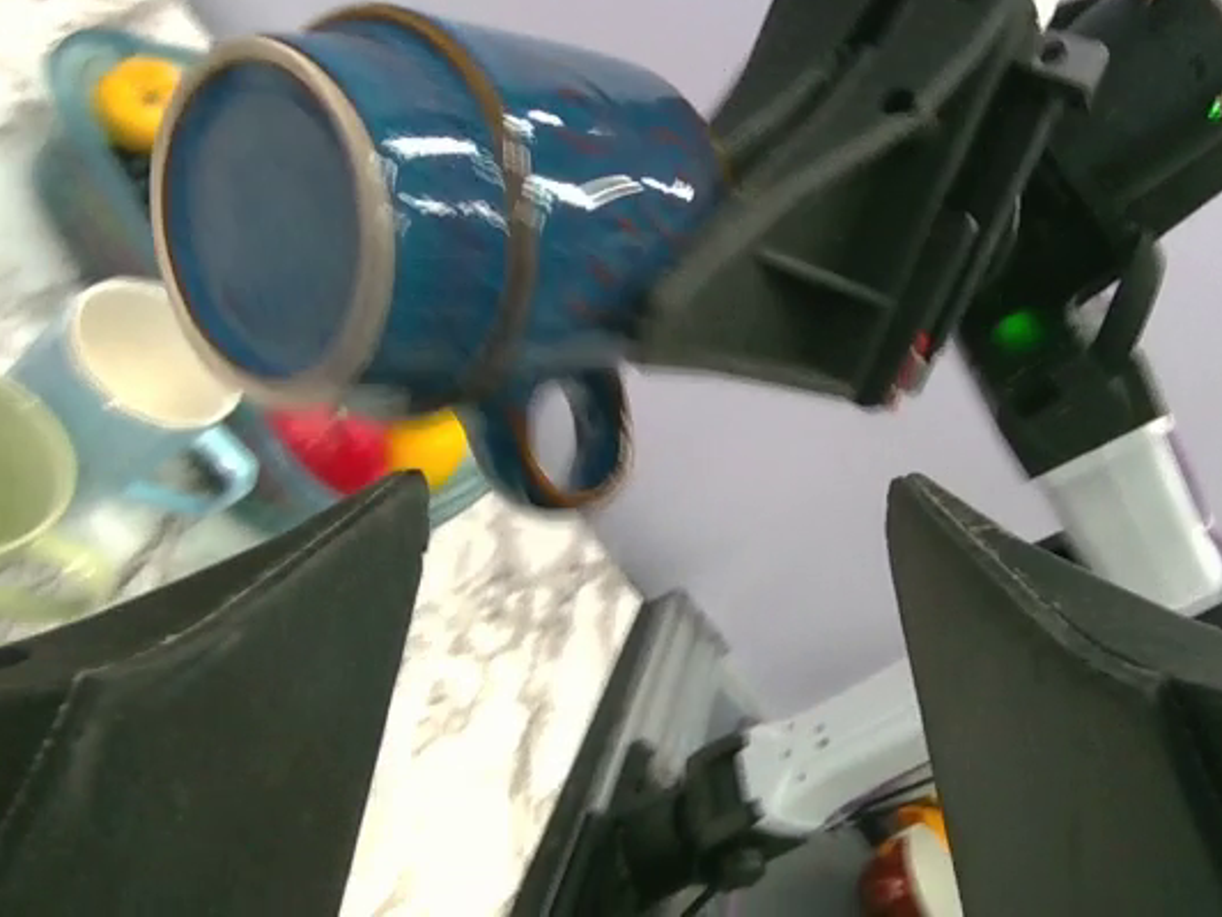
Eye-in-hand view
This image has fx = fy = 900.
Tell me if the blue mug @ (419, 214) would slide into a 0.1 meters opening without touching the sides. yes
Which is at less depth: the blue mug @ (419, 214) or the green mug @ (14, 469)? blue mug
